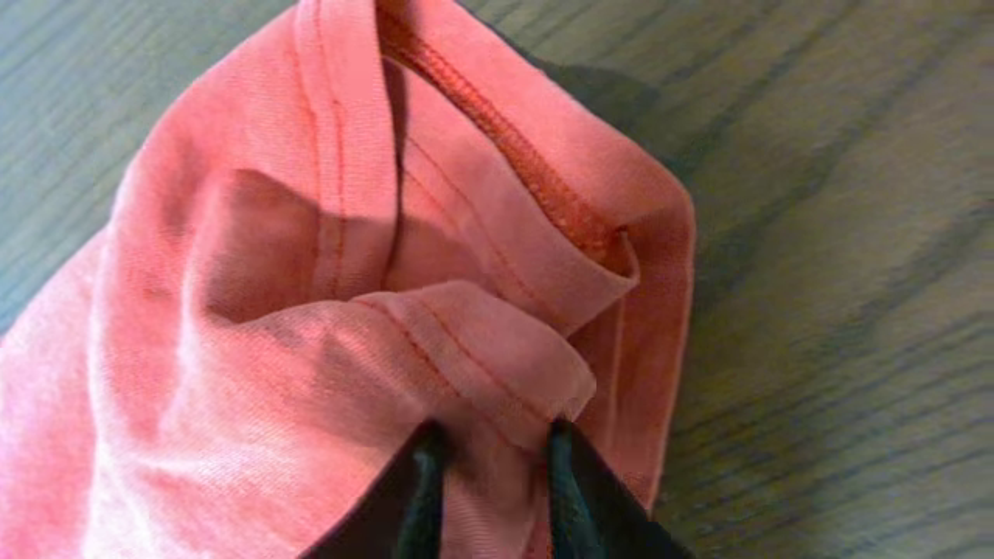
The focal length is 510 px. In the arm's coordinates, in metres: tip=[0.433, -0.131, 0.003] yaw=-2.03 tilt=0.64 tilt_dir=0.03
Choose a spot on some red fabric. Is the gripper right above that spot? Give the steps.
Red fabric: pixel (389, 255)
Spot straight below the gripper: (491, 462)
Gap right in the picture ~ -0.025 m
Gap up in the picture ~ 0.042 m
Picture right, in the arm's axes = (cos(yaw), sin(yaw)) = (cos(-2.03), sin(-2.03)) = (-0.443, -0.896)
Picture up, in the arm's axes = (-sin(yaw), cos(yaw)) = (0.896, -0.443)
Move = gap right * picture right + gap up * picture up = -0.025 * (-0.443, -0.896) + 0.042 * (0.896, -0.443) = (0.049, 0.004) m
Goal = tip + move = (0.433, -0.131) + (0.049, 0.004) = (0.482, -0.127) m
Length of the move = sqrt(0.049**2 + 0.004**2) = 0.049 m
Lined up (within 0.02 m)? 0.049 >= 0.02, so no
